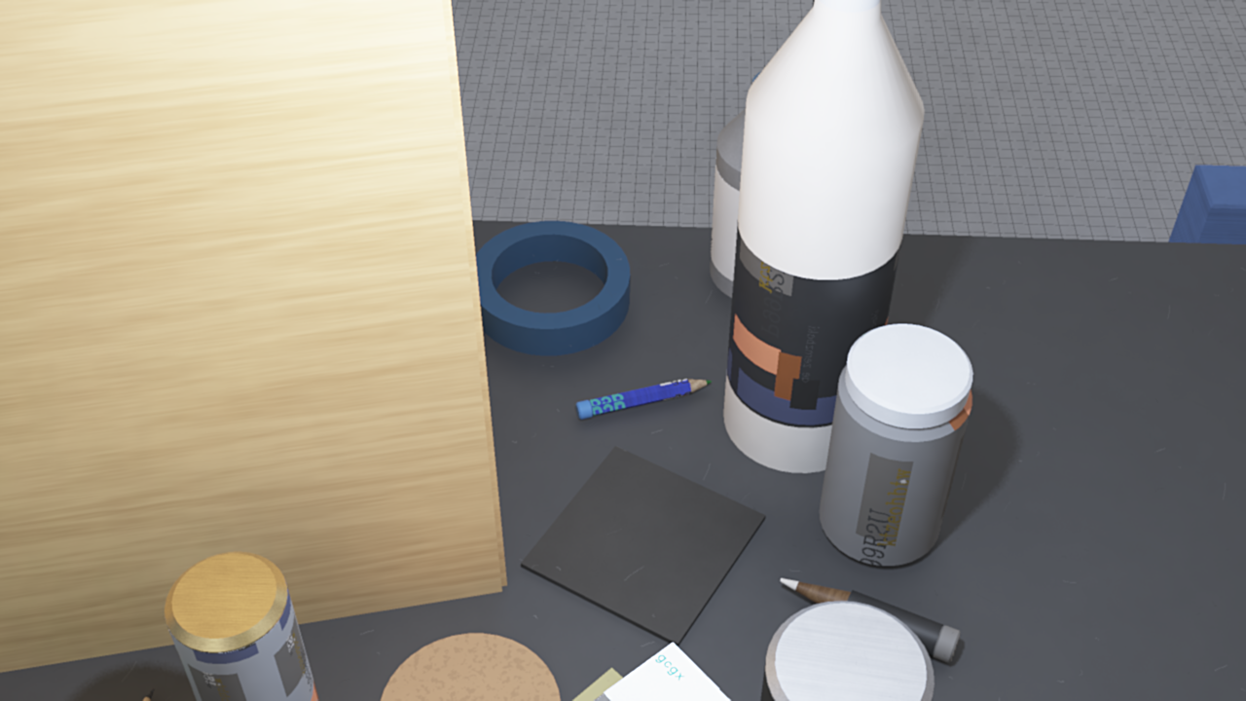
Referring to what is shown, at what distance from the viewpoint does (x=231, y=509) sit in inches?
27.94

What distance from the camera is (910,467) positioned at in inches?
29.32

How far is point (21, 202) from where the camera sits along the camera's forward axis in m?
0.56

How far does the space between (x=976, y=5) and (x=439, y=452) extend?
8.018ft

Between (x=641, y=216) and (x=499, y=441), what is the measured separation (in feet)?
5.24

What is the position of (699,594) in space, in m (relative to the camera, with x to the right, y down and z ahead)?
(0.042, 0.133, 0.794)

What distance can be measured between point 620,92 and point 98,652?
2.04 meters

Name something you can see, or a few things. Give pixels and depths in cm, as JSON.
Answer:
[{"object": "pencil", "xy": [638, 397], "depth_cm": 88.9}, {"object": "tile", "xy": [644, 544], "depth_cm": 81.8}]

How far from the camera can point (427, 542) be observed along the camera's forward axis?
757mm

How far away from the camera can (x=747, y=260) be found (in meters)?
0.77

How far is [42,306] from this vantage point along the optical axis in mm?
599

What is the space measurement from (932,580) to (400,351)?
0.33 meters

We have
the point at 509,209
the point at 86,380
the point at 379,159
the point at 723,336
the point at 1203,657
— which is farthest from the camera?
the point at 509,209

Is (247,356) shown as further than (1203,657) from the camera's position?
No

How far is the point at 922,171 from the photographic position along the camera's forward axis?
8.297 ft

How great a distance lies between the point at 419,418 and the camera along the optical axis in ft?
2.26

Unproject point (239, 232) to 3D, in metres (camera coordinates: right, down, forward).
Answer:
(-0.156, -0.048, 0.592)

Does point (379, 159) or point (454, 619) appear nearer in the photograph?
point (379, 159)
